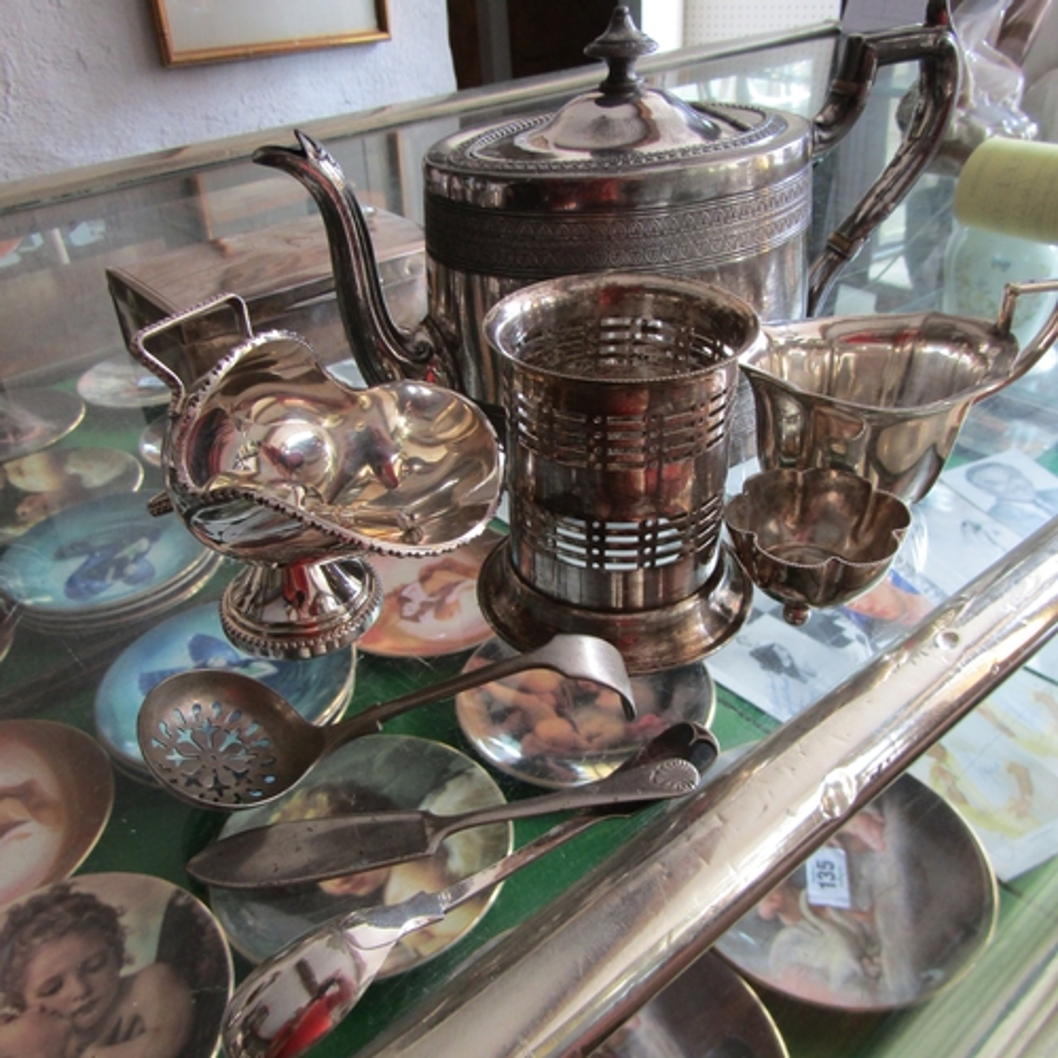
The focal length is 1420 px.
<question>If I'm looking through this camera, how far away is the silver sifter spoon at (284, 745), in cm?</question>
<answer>~47.0 cm</answer>
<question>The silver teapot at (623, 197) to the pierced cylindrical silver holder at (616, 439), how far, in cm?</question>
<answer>~11.6 cm</answer>
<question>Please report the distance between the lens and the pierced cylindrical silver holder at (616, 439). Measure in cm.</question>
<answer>~45.5 cm</answer>
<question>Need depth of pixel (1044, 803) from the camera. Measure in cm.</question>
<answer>~56.2 cm</answer>
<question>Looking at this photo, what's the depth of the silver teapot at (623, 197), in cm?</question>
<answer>~52.3 cm</answer>
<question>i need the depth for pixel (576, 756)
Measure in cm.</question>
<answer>~47.3 cm</answer>
